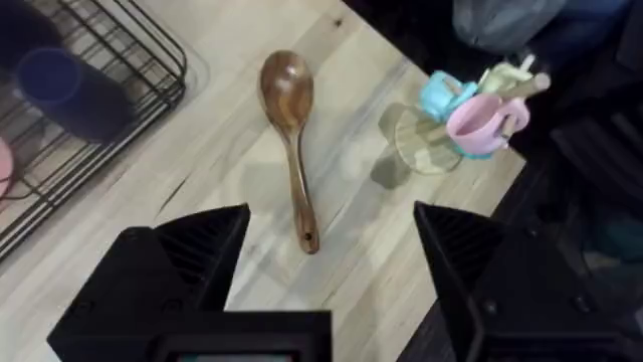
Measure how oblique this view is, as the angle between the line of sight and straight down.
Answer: 12°
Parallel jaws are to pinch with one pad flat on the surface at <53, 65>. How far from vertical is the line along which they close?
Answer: 3°
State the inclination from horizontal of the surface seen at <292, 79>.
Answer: 10°
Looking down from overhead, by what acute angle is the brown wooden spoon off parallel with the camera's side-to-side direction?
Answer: 87°
